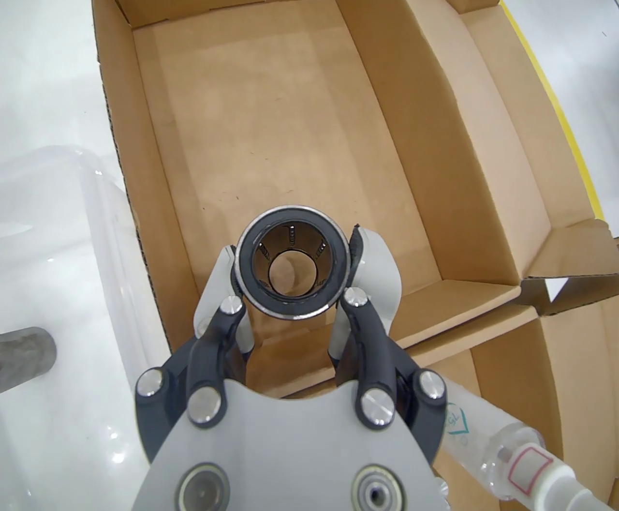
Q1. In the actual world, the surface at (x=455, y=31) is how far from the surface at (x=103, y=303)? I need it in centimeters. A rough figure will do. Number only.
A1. 41

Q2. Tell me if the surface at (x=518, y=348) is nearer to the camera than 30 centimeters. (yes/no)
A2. Yes.

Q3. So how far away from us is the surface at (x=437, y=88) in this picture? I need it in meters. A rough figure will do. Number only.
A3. 0.16

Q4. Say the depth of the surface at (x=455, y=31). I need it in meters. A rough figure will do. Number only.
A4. 0.22

